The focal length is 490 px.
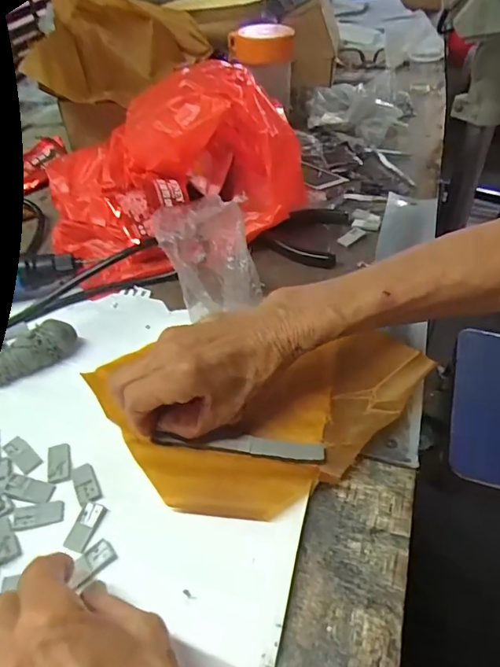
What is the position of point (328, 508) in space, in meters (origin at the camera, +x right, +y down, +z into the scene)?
(0.047, 0.105, 0.296)

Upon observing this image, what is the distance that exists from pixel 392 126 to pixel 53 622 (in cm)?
69.8

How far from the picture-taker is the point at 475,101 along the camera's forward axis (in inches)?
26.65

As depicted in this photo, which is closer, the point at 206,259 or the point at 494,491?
the point at 206,259

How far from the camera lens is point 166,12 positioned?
70.1cm

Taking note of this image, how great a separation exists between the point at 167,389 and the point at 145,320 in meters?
0.154

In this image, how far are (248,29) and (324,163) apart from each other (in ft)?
0.690

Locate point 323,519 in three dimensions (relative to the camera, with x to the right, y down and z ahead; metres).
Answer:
(0.043, 0.110, 0.291)

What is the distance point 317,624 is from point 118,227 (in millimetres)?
408

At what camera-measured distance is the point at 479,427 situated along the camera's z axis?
3.092ft

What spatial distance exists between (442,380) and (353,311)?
0.946 metres

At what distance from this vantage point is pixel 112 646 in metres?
0.176

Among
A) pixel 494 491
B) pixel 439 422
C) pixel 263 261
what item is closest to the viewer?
pixel 263 261

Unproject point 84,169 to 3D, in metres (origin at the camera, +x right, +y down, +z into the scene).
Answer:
(-0.189, -0.187, 0.563)

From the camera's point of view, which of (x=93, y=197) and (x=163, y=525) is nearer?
(x=163, y=525)

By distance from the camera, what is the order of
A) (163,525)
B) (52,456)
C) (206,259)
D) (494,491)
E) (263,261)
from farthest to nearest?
1. (494,491)
2. (263,261)
3. (206,259)
4. (52,456)
5. (163,525)

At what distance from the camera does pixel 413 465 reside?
308 millimetres

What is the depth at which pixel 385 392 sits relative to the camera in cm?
32.7

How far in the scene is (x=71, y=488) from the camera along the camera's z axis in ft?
1.012

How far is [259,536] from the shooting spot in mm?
273

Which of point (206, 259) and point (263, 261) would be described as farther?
point (263, 261)

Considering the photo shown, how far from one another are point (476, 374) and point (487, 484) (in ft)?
0.777

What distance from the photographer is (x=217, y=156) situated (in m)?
0.554
